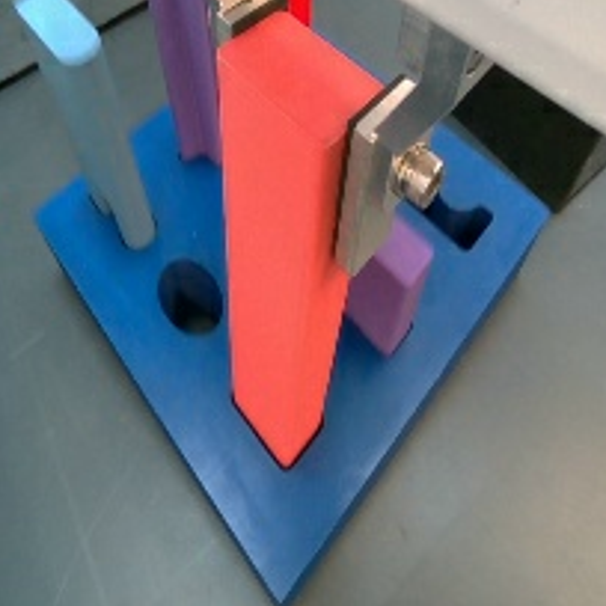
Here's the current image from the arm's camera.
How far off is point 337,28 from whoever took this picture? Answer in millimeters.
444 mm.
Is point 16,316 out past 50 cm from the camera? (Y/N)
N.
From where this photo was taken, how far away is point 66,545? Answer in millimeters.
253 mm.
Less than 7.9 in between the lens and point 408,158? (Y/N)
Y.
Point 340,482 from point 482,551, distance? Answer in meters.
0.094 m.
